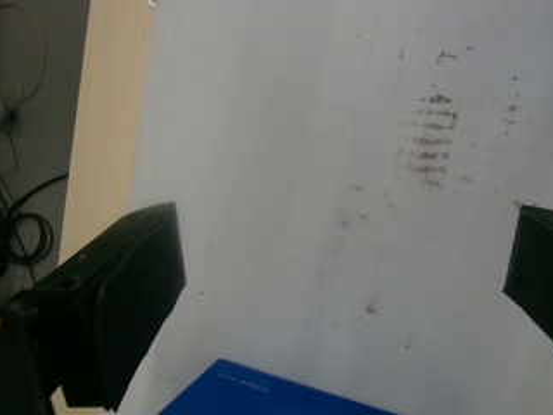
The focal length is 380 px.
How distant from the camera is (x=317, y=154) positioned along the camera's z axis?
1.045 ft

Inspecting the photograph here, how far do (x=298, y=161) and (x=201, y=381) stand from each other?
0.202 metres

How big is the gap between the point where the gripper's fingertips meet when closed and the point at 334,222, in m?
0.207

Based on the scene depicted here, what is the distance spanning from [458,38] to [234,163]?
8.30 inches

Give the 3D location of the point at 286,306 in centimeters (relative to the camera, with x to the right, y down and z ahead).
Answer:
(0.9, 8.8, 33.3)

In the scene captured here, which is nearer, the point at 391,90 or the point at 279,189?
the point at 391,90

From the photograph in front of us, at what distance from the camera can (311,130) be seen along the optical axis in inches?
12.56

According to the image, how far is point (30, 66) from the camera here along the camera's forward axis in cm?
127.0

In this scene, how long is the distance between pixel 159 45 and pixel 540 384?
435mm

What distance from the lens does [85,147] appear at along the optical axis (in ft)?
1.333

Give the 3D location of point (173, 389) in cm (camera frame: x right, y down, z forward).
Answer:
(-9.9, 17.7, 37.1)

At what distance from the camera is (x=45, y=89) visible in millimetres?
1257

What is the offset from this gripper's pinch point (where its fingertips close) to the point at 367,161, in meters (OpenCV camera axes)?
(0.056, -0.046, 0.194)

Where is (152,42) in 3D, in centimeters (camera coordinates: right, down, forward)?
(-11.4, -15.4, 35.9)

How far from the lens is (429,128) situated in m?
0.291

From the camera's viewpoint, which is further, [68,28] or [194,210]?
[68,28]

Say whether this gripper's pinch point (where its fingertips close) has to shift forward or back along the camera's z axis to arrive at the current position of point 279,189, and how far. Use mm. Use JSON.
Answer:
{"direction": "forward", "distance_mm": 217}

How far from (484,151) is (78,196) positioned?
0.394 meters

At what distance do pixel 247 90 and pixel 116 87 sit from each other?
148 millimetres

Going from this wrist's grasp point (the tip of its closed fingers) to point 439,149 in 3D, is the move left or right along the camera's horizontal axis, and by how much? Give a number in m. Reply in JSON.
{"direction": "right", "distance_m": 0.111}

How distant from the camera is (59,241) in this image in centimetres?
126.3

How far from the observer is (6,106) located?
126.3cm

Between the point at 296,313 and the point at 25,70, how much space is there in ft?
4.482

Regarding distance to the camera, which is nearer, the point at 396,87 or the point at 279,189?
the point at 396,87

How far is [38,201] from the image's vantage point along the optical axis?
1280 millimetres

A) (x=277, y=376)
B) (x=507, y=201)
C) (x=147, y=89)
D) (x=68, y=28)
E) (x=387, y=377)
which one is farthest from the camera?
(x=68, y=28)

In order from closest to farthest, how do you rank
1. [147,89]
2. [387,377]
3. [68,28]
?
[387,377], [147,89], [68,28]
